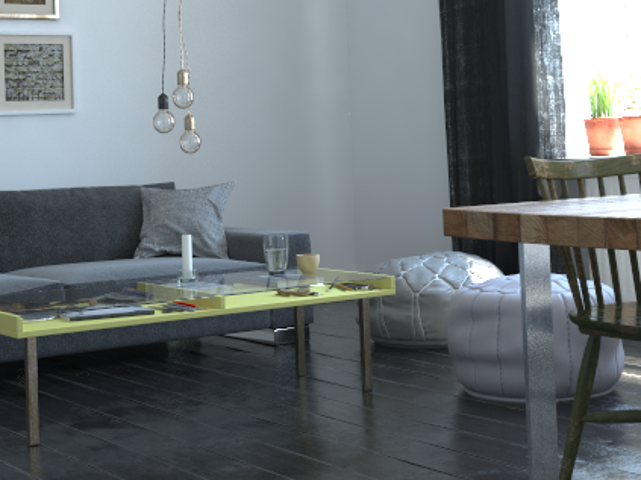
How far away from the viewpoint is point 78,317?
4180mm

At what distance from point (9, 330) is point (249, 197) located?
3213mm

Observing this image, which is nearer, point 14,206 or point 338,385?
point 338,385

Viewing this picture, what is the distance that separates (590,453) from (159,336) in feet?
7.52

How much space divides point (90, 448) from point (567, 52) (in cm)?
330

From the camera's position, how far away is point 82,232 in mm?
6134

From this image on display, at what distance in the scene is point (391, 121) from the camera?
7.18m

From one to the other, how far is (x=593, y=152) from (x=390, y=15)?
1.49 meters

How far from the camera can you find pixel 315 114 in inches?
290

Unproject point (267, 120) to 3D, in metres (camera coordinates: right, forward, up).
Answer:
(-0.29, 7.19, 0.65)

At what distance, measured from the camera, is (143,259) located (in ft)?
19.7

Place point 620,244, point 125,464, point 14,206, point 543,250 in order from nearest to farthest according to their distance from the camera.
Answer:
point 620,244 → point 543,250 → point 125,464 → point 14,206

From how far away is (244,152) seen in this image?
7121 millimetres

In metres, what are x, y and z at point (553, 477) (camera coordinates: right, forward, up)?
(0.52, 3.09, -0.53)

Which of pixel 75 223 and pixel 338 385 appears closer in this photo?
pixel 338 385

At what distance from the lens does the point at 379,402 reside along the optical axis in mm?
4601

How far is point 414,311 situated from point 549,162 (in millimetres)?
2340

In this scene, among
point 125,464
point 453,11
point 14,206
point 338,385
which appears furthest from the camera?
point 453,11

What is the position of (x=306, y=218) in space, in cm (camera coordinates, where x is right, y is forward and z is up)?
(-8, 736, 12)

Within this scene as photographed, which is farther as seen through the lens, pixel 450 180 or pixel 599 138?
pixel 450 180

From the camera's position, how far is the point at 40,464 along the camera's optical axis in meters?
3.87

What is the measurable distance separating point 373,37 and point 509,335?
10.3ft

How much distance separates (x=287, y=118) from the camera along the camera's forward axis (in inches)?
286
